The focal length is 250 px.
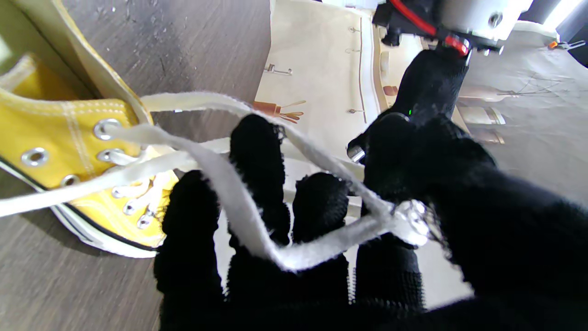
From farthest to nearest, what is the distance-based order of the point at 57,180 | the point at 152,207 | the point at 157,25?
the point at 157,25 > the point at 152,207 > the point at 57,180

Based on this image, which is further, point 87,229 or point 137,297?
point 137,297

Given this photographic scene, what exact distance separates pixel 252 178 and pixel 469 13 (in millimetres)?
228

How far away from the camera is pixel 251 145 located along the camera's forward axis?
0.084 metres

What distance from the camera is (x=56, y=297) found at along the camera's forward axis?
0.160 metres

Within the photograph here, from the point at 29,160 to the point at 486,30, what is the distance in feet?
0.995

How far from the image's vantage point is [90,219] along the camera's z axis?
0.144 meters

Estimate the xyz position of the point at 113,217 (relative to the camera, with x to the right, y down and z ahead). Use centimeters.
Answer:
(-11.0, 2.9, 15.4)

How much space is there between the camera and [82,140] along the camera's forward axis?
11.4cm

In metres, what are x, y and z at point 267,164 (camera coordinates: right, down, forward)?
(-0.008, -0.002, 0.083)

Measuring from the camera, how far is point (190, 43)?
1.081 ft

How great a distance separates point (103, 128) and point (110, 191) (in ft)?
0.156

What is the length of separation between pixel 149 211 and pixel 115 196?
0.033m

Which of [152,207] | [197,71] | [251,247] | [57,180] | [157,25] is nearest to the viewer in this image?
[251,247]

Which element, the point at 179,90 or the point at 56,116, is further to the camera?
the point at 179,90

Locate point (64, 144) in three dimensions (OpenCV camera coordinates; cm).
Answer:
(-10.2, -1.1, 11.1)

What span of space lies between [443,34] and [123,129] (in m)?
0.247

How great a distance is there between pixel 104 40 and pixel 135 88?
49 millimetres

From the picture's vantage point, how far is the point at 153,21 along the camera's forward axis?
0.247 metres

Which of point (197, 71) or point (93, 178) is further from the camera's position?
point (197, 71)

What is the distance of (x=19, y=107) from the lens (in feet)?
0.305

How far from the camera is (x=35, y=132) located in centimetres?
10.1

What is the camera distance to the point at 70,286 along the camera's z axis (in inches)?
6.76
